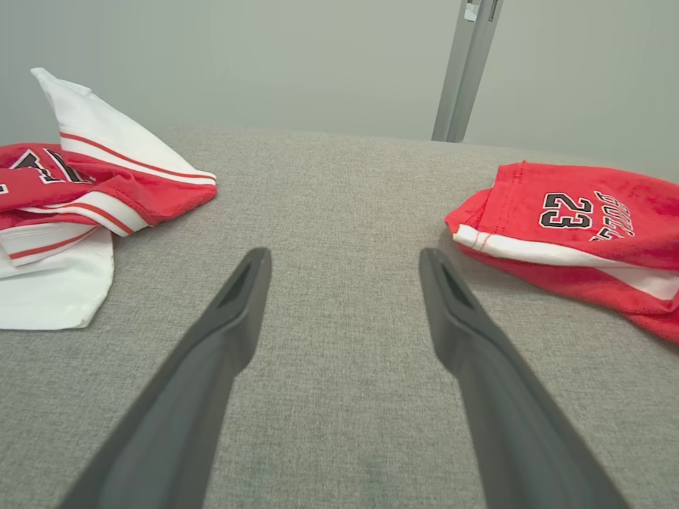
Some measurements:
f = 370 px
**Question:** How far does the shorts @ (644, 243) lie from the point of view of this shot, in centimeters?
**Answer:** 21.6 centimeters.

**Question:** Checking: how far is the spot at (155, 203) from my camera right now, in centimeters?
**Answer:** Roughly 25.3 centimeters.

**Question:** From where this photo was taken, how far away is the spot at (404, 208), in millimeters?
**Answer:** Around 300 millimeters.

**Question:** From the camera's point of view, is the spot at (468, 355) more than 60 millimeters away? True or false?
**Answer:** true

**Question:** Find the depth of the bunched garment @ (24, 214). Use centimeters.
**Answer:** 22.5 centimeters.

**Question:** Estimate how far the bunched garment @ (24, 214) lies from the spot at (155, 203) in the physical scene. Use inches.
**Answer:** They're about 3.1 inches apart.

